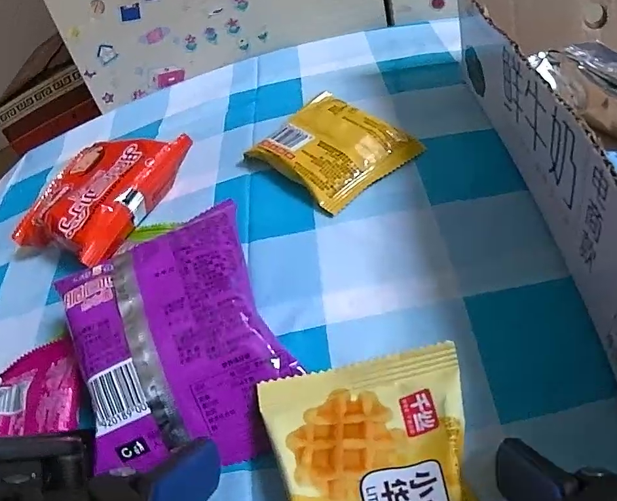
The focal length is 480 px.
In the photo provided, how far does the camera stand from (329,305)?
0.201 metres

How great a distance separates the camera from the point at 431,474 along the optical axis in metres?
0.127

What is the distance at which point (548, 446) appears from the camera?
0.138 metres

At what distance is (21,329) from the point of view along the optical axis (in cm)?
25.0

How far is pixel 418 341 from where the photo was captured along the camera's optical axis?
179 mm

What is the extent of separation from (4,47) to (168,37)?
65.1 centimetres

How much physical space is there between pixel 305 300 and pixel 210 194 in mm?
102

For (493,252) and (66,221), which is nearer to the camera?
(493,252)

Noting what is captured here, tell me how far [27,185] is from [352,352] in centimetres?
33.5

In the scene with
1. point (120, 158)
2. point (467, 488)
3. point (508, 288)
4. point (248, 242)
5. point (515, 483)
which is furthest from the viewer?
point (120, 158)

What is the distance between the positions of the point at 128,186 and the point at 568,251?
21.8cm

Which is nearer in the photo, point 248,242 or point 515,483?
point 515,483

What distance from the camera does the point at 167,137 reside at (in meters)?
0.338

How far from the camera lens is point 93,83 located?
15.25 inches

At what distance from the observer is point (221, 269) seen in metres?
0.183

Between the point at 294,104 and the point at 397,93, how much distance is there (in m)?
0.069

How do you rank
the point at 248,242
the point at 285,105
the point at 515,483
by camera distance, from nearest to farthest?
1. the point at 515,483
2. the point at 248,242
3. the point at 285,105

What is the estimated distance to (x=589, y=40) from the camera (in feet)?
0.876

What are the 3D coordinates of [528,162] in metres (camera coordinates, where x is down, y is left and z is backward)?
(-0.044, -0.100, -0.208)

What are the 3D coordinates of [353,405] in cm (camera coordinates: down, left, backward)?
(4.9, -1.4, -15.0)

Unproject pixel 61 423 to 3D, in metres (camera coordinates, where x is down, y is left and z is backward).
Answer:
(0.066, 0.103, -0.173)

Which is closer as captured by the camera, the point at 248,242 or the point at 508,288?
the point at 508,288
